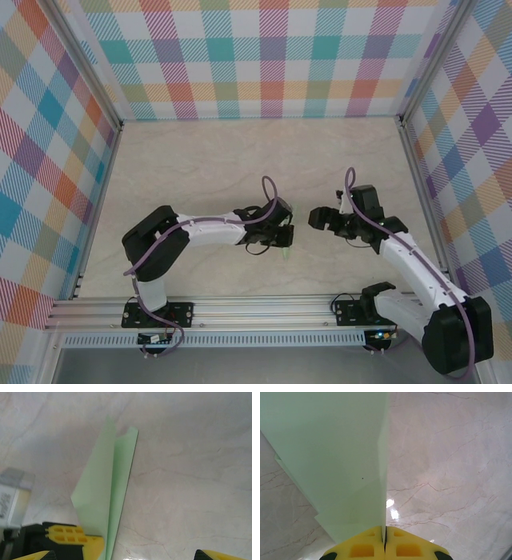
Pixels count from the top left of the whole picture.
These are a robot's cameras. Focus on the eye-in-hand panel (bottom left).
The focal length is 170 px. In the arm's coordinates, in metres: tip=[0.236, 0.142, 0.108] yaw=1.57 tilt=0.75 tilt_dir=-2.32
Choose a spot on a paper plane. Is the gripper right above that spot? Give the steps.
Paper plane: at (109, 490)
Going straight down, the gripper lands at: (179, 529)
Error right in the image: about -0.076 m
Error up in the image: about 0.043 m
Image right, in the arm's axes = (cos(yaw), sin(yaw)) = (cos(1.57), sin(1.57)) = (0.001, 1.000)
Image up, in the arm's axes = (-sin(yaw), cos(yaw)) = (-1.000, 0.001)
Move = error right * image right + error up * image up = -0.076 * (0.001, 1.000) + 0.043 * (-1.000, 0.001) = (-0.043, -0.076) m
Goal = tip + move = (0.236, 0.142) + (-0.043, -0.076) = (0.193, 0.066) m
Distance to move = sqrt((-0.043)^2 + (-0.076)^2) = 0.087 m
Lined up (within 0.02 m)? 0.087 >= 0.02, so no
